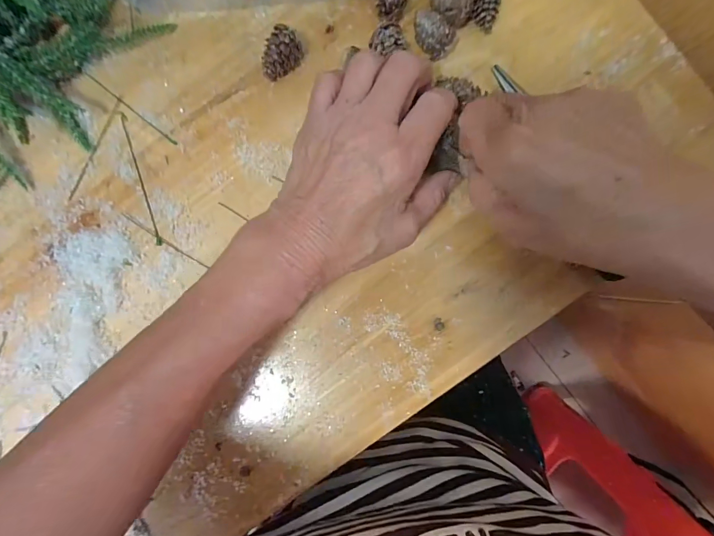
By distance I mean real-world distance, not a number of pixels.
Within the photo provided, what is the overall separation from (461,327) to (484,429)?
0.666ft

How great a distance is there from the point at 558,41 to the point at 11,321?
443 millimetres

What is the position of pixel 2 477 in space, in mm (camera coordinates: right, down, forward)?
(-157, 93, 163)

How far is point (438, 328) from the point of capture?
10.20 inches

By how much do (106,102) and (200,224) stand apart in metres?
0.115

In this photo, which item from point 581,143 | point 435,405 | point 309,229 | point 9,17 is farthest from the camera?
point 435,405

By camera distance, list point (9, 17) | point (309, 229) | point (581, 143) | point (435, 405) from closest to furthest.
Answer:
1. point (581, 143)
2. point (309, 229)
3. point (9, 17)
4. point (435, 405)

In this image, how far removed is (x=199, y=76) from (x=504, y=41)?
8.81 inches

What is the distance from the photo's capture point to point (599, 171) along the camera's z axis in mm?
156

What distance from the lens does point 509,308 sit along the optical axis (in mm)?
257

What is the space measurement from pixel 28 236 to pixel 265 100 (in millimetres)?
200

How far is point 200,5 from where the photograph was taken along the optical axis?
0.272 metres

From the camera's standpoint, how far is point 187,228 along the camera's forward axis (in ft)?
0.874

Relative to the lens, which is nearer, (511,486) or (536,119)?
(536,119)

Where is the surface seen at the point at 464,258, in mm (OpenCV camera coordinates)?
(76, -7, 260)

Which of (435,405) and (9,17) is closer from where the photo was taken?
(9,17)

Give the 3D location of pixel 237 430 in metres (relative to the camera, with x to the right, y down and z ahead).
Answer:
(-0.086, 0.116, 0.263)

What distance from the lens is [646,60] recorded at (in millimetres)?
258

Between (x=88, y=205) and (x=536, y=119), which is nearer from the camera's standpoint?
(x=536, y=119)

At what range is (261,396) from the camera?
26.3 cm

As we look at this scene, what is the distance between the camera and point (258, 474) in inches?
10.31

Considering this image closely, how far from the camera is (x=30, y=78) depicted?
0.256 metres

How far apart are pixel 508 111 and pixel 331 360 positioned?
0.612 ft
